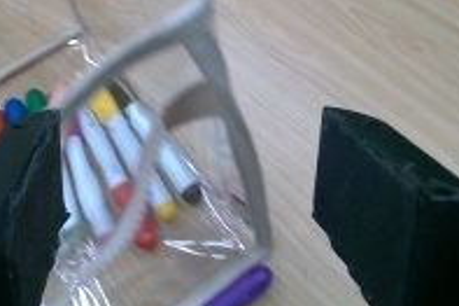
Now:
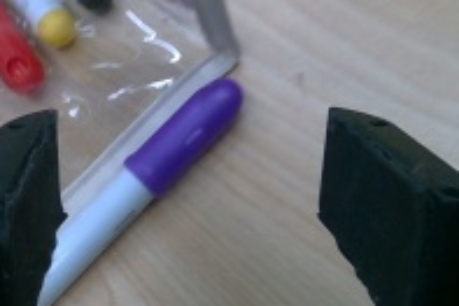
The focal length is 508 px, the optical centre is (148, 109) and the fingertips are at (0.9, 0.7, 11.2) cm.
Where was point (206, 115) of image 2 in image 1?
[252, 287]
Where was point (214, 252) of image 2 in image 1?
out of view
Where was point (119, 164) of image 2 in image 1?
[200, 305]
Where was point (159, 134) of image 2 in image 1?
[223, 291]
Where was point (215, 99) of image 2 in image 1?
[257, 276]
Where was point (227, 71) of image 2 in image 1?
[263, 256]
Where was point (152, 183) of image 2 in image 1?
out of view
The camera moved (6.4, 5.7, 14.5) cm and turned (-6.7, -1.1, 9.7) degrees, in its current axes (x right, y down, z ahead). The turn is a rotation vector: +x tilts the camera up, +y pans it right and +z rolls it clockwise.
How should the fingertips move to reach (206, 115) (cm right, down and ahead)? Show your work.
In image 1: (252, 287)
Lens distortion: small
Corrected for the turn = (252, 287) rotated by (6.7, 1.1, -9.7) degrees = (282, 204)
Disparity in y = 204 − 115 = 89 px
Pixels from centre = 204 − 109 = 95 px
Depth = (focal length × move down − pixels from centre × move ahead) ÷ disparity = (508 × 5.7 − 95 × 14.5) ÷ 89 = (2895.6 − 1377.5) ÷ 89 = 1518.1 ÷ 89 = 17.1 cm
Right of the camera = (x − centre x) × depth ÷ focal length = (206 − 148) × 17.1 ÷ 508 = 2.0 cm
Down from the camera = (y − centre y) × depth ÷ focal length = (115 − 109) × 17.1 ÷ 508 = 0.2 cm
Offset = (right, down, depth) − fingertips = (2.0, 0.2, 17.1) − (0.9, 0.7, 11.2) = (1.1, -0.5, 5.9) cm
Between the fingers? no
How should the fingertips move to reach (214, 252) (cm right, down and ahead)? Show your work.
In image 1: out of view, so can't triangulate
Estimated depth ≈ 16.6 cm
Right of the camera = (x − centre x) × depth ÷ focal length = (214 − 148) × 16.6 ÷ 508 = 2.2 cm
Down from the camera = (y − centre y) × depth ÷ focal length = (252 − 109) × 16.6 ÷ 508 = 4.7 cm
Offset = (right, down, depth) − fingertips = (2.2, 4.7, 16.6) − (0.9, 0.7, 11.2) = (1.3, 4.0, 5.4) cm
Between the fingers? no
